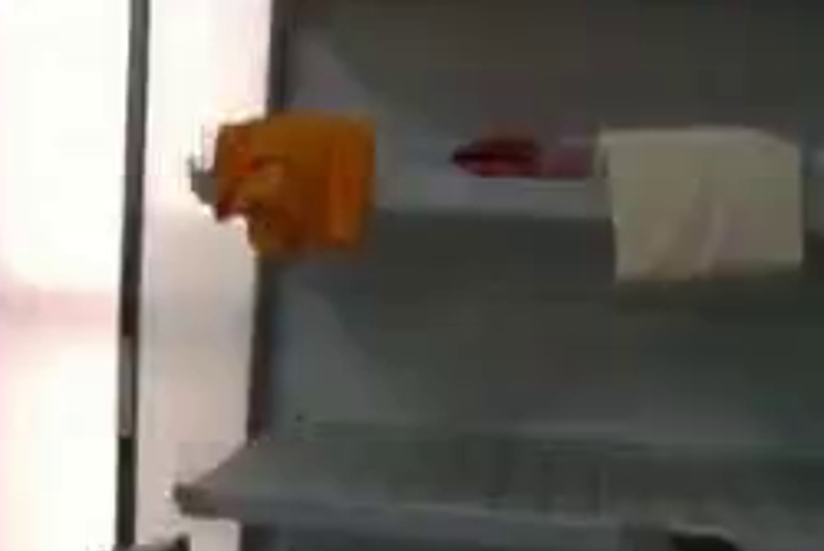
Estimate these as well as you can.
Question: Estimate the orange cloth at (298, 156)'s real width, not how big it looks in the image. Give it in centimeters. Use a full sentence.
Answer: The width across the orange cloth at (298, 156) works out to 17.6 cm.

Question: Set the gripper width for the cream cloth at (710, 206): how wide is it? Give it in centimeters. Use a full sentence.
Answer: The cream cloth at (710, 206) is roughly 19.2 cm across.

Question: Depth reading at the cream cloth at (710, 206)? Give it in centimeters. Use a full sentence.
Answer: In this image, the depth of the cream cloth at (710, 206) is roughly 112.7 cm.

